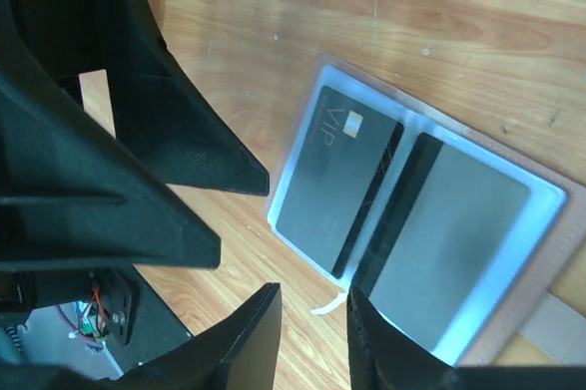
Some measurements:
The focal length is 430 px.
Need the grey credit card seen at (353, 135)'s length. Tell me briefly.
8.5 cm, roughly.
What's the camera's distance to the grey credit card seen at (353, 135)? Answer in a sentence.
The camera is 20.9 cm from the grey credit card seen at (353, 135).
